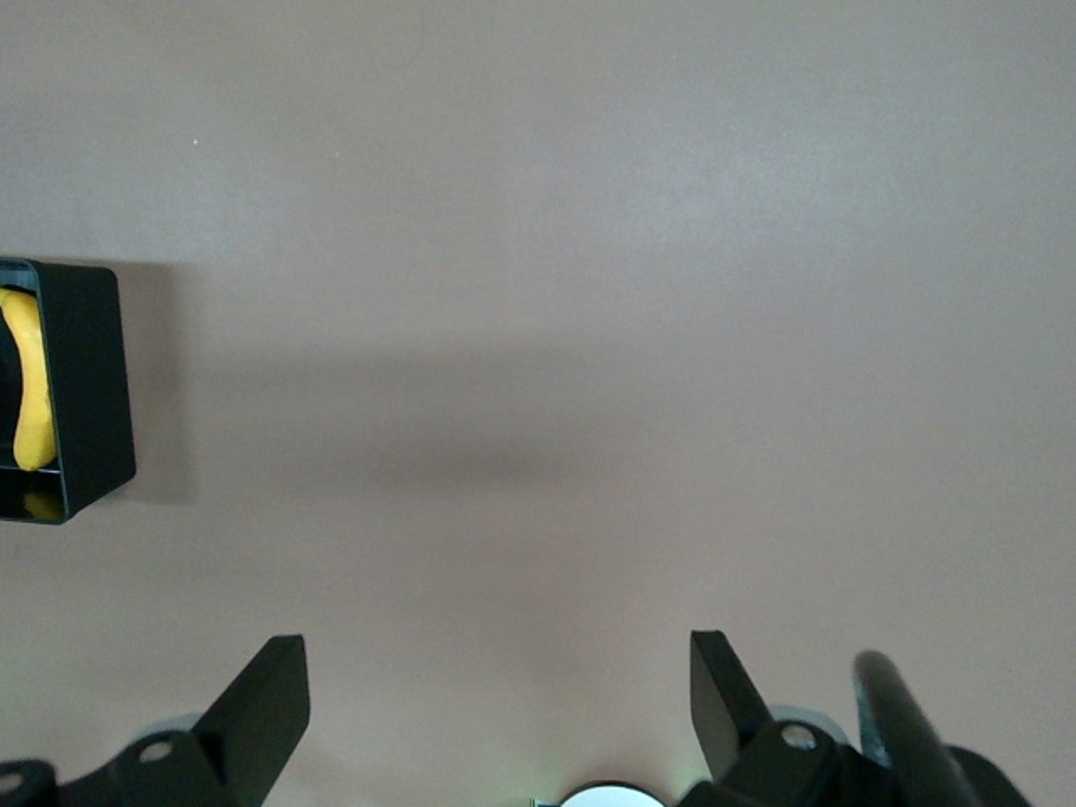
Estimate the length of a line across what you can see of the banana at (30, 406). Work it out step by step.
Physical size ≈ 17.5 cm
Edges: (20, 291), (36, 469)
Apparent size = sqrt((36 - 20)^2 + (469 - 291)^2) = 179 px
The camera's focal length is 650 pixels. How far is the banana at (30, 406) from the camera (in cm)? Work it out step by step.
Distance = focal length * physical size / apparent size = 650 * 17.5 / 179 = 63.5 cm
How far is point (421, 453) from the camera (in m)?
0.644
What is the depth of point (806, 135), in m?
0.543
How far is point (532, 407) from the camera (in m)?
0.621
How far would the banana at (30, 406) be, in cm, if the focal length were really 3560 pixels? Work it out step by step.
Distance = focal length * physical size / apparent size = 3560 * 17.5 / 179 = 348.0 cm
